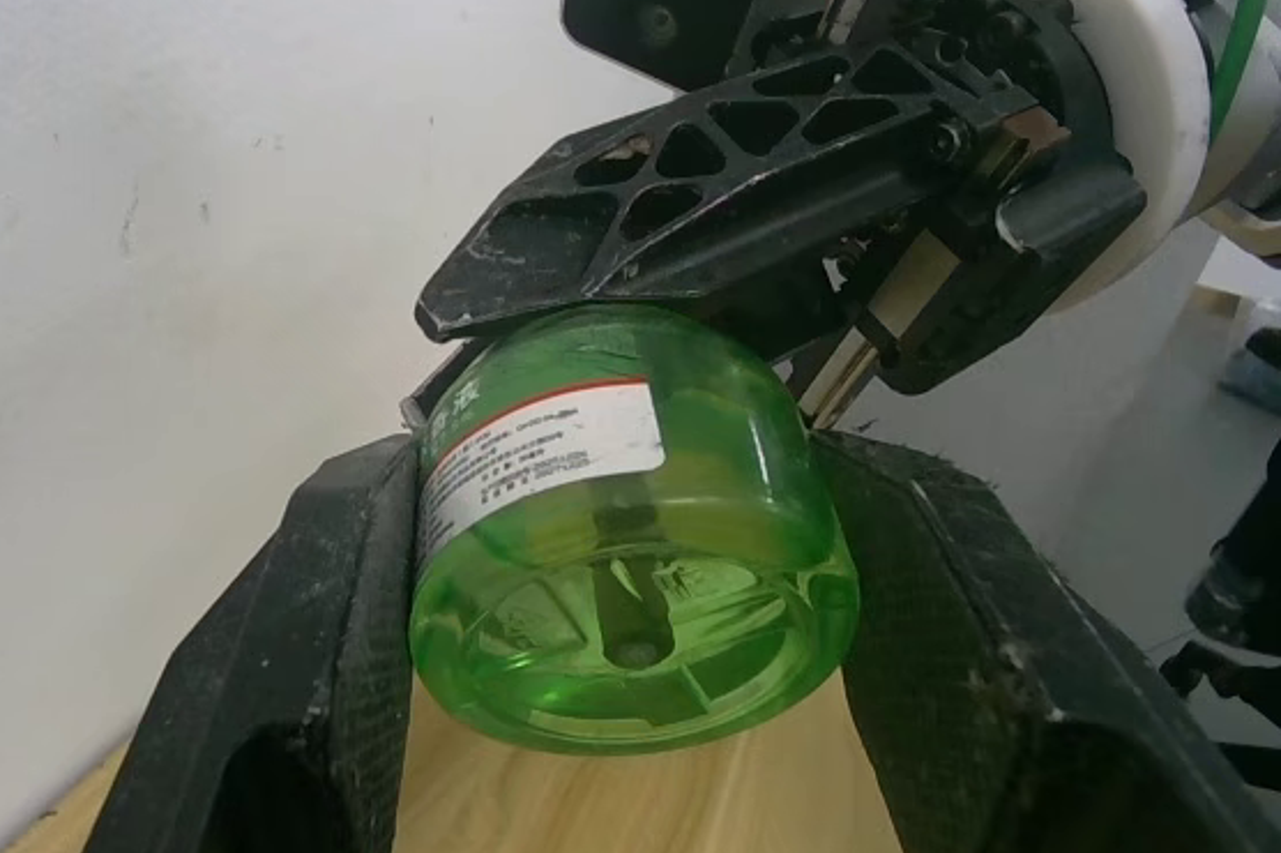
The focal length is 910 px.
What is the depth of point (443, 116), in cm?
39.7
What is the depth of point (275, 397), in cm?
33.4
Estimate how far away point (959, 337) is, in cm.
12.6
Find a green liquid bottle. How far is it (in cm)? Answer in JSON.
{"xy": [625, 531], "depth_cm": 7.4}
